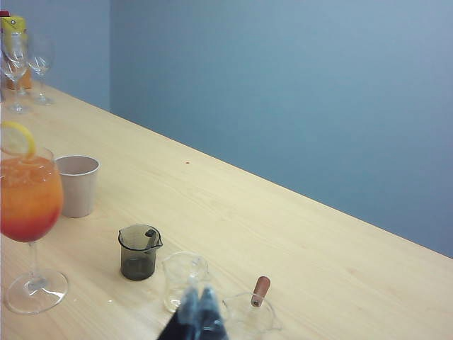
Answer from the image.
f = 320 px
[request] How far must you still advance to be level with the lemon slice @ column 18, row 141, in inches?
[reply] about 10.0 in
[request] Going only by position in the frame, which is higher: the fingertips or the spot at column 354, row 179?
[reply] the spot at column 354, row 179
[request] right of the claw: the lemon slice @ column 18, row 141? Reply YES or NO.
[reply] NO
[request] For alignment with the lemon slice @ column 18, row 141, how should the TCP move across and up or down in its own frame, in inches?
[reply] 9.1 in left, then 3.1 in down
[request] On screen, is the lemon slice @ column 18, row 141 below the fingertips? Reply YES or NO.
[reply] NO
